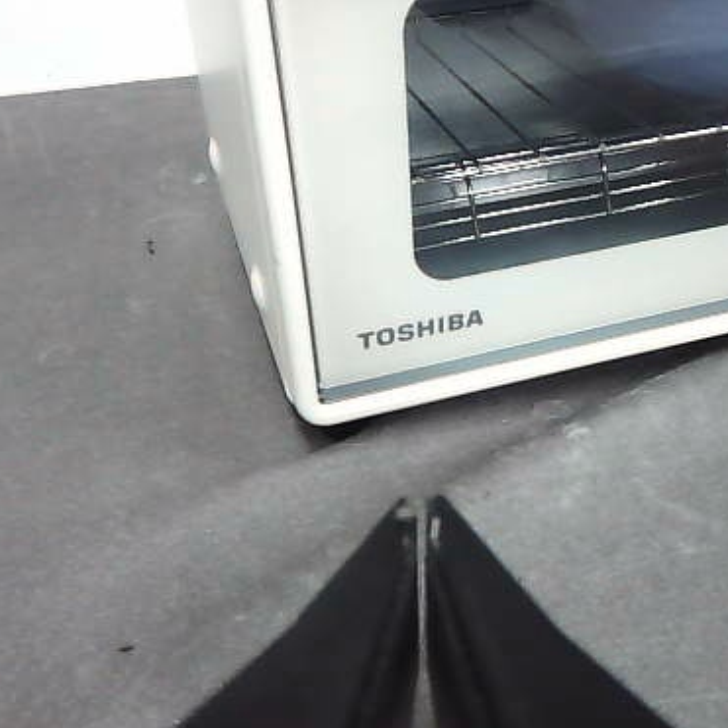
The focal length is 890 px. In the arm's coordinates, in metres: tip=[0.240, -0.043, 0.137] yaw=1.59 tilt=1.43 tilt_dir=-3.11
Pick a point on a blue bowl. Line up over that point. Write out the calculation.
Blue bowl: pixel (711, 26)
Where the gripper would land: below the image
Error right in the image: about 0.098 m
Error up in the image: about 0.221 m
Image right, in the arm's axes = (cos(yaw), sin(yaw)) = (cos(1.59), sin(1.59)) = (-0.019, 1.000)
Image up, in the arm's axes = (-sin(yaw), cos(yaw)) = (-1.000, -0.019)
Move = error right * image right + error up * image up = 0.098 * (-0.019, 1.000) + 0.221 * (-1.000, -0.019) = (-0.223, 0.094) m
New position = tip + move = (0.240, -0.043) + (-0.223, 0.094) = (0.017, 0.051) m
Length of the move = sqrt((-0.223)^2 + 0.094^2) = 0.242 m
Lined up before moving (within 0.02 m)? 0.242 >= 0.02, so no
